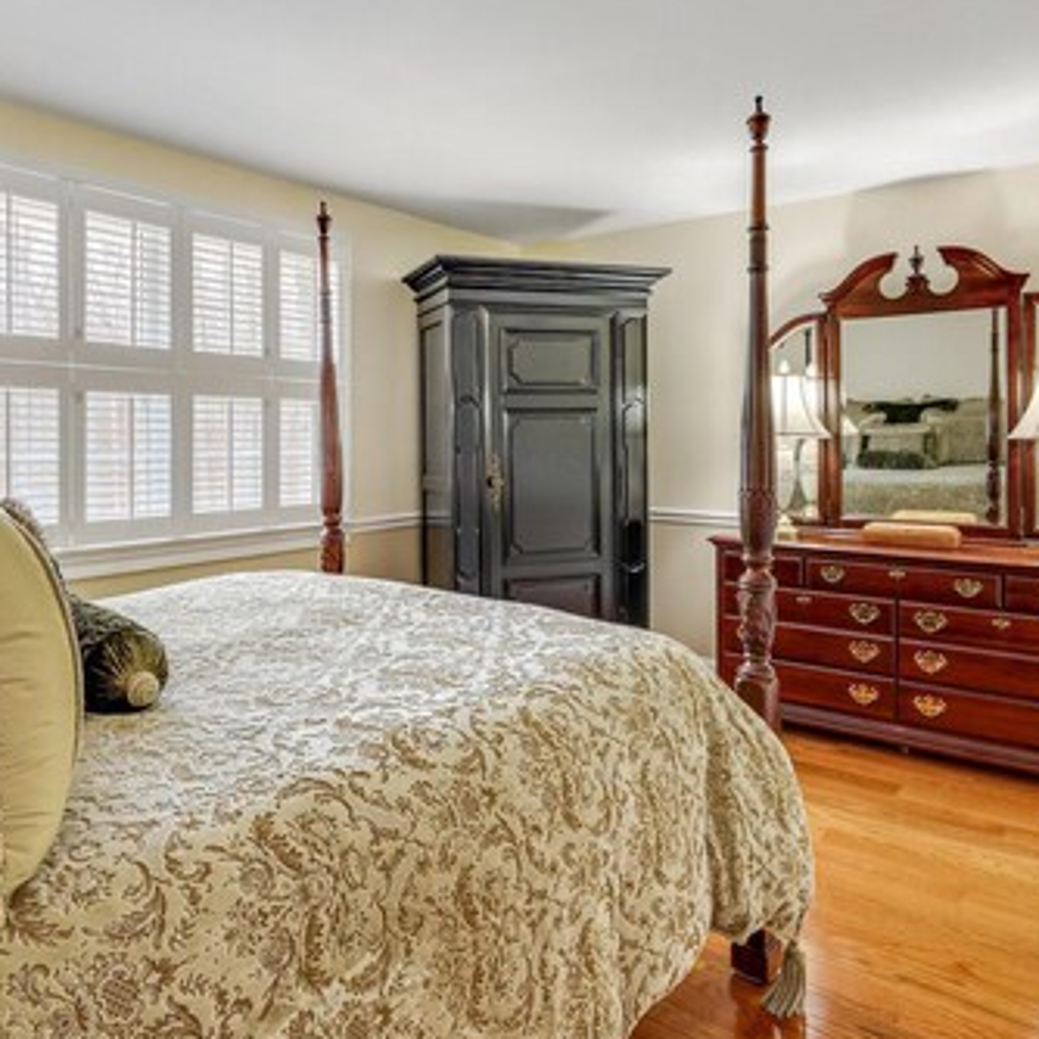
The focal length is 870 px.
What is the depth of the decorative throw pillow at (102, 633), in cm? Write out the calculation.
Opposite edges: (18, 500), (109, 714)
Real span ≈ 38.8 cm
Span in the image = √((109 - 18)² + (714 - 500)²) = 233 px
Distance = focal length × real span / span in the image = 870 × 38.8 / 233 = 144.9 cm
